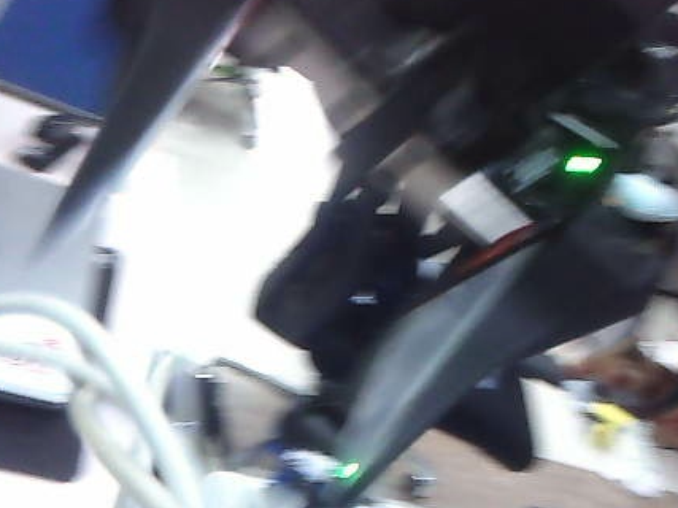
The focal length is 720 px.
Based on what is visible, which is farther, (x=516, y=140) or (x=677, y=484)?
(x=677, y=484)

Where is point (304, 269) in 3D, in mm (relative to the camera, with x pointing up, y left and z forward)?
(-28, 66, 1353)

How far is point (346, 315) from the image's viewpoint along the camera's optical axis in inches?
52.31

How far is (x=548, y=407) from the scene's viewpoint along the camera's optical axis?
2515 millimetres

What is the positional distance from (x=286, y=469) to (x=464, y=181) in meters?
0.349

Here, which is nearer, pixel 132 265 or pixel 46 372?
pixel 46 372

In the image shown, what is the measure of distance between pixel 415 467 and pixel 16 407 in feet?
4.834

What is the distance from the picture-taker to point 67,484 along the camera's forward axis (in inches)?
20.30

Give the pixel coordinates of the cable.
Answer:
[132, 475]

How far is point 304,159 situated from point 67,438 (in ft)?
8.287

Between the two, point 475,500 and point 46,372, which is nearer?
point 46,372

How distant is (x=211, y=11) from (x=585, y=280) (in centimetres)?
10.8

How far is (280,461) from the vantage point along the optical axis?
19.79 inches

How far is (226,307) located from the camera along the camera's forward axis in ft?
6.415

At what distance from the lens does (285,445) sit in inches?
19.89

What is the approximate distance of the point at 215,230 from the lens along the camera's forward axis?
2.280 meters

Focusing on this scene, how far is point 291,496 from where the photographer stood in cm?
50.7

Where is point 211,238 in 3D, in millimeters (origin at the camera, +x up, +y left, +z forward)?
(47, 396, 2227)
